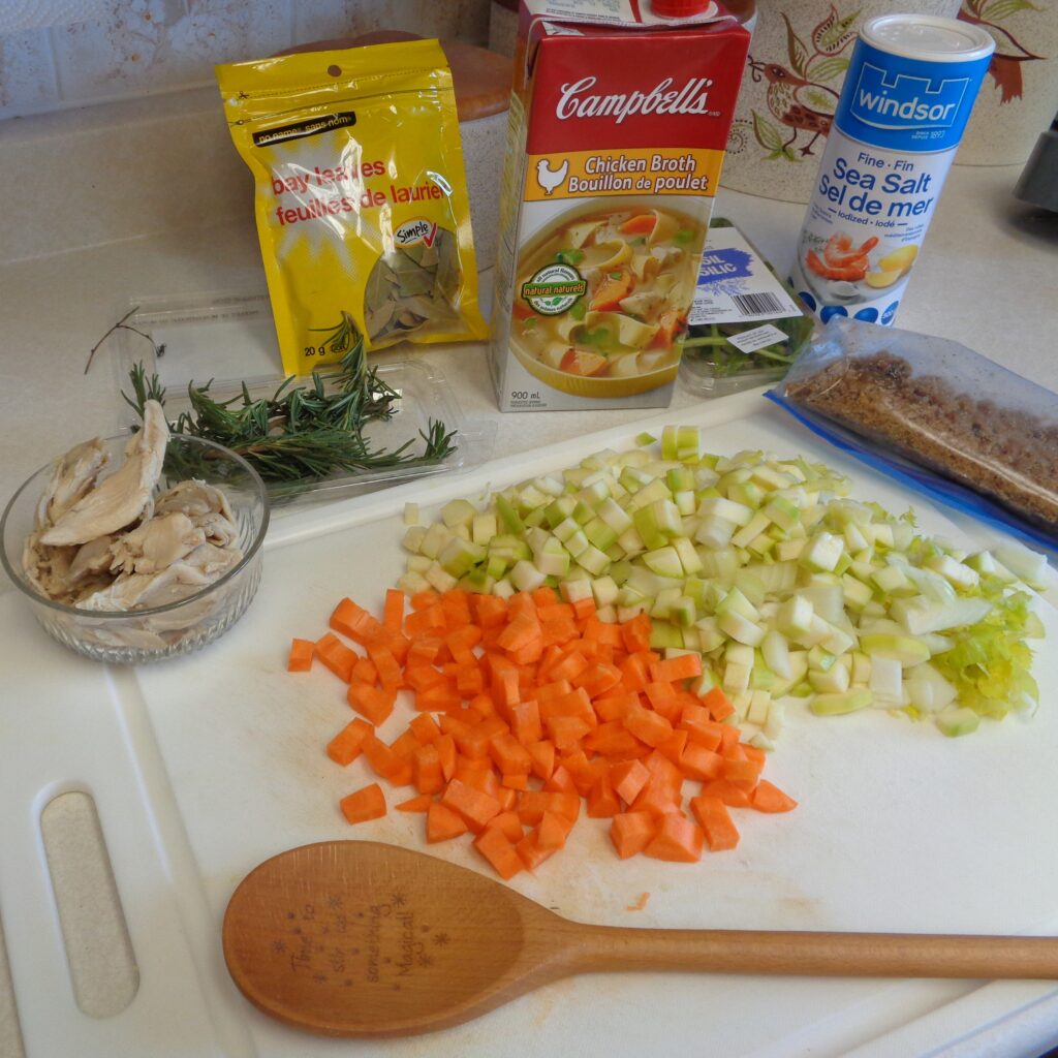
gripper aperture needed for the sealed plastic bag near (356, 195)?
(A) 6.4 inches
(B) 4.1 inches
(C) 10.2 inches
B
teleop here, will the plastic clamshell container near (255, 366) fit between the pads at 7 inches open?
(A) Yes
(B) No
A
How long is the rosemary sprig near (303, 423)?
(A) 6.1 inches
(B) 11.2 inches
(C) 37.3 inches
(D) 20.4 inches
A
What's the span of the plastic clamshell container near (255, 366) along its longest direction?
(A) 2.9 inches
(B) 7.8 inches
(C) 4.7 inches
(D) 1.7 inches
B
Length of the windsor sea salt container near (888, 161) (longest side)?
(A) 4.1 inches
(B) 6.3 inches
B
